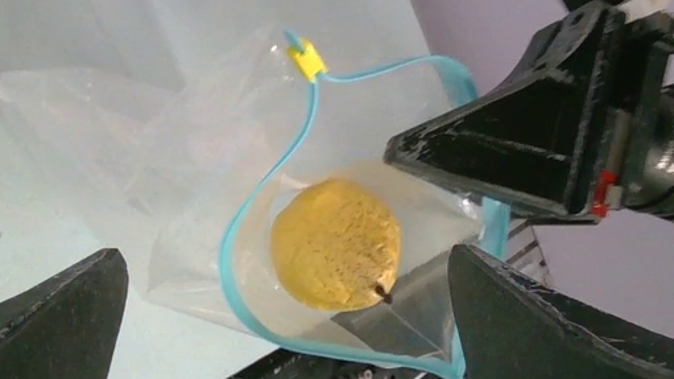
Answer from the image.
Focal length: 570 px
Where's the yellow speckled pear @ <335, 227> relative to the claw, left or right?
The answer is right.
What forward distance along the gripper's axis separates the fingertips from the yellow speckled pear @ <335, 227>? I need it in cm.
Estimated 9.0 cm.
